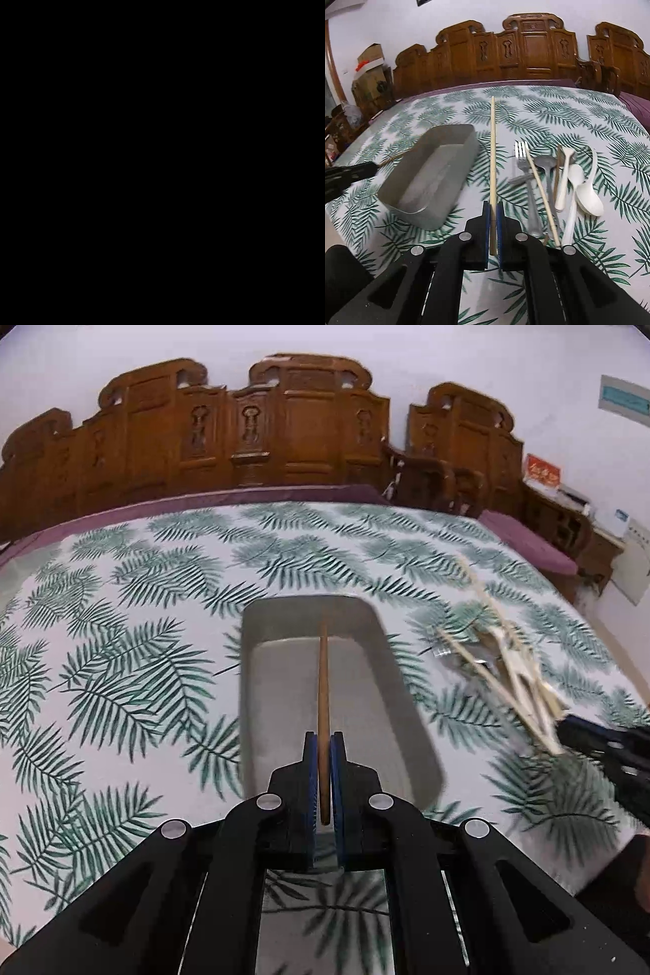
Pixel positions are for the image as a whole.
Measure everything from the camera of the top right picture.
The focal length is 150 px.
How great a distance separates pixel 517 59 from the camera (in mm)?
1088

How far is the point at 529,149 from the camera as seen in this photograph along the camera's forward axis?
298mm

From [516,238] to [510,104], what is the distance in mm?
471

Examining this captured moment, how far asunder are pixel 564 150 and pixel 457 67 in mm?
1443

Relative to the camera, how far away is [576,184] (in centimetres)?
20.1

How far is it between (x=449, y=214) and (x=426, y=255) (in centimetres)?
16.6

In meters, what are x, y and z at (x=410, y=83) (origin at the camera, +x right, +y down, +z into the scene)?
(-0.941, -0.976, 1.536)

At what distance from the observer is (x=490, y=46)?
1.095 m

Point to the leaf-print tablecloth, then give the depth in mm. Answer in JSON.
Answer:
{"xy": [618, 150], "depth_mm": 248}

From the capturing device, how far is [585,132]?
1.019 feet

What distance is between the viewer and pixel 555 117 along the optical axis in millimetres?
380

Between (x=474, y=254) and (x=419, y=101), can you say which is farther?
(x=419, y=101)

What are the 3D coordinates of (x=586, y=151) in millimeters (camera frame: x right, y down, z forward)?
(199, -23, 265)

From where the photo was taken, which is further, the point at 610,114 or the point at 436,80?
the point at 436,80

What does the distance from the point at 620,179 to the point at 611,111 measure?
0.324 m

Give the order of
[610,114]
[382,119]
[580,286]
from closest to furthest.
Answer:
[580,286] → [610,114] → [382,119]

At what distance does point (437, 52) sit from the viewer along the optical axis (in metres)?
1.257

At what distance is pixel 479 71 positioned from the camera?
1246 millimetres
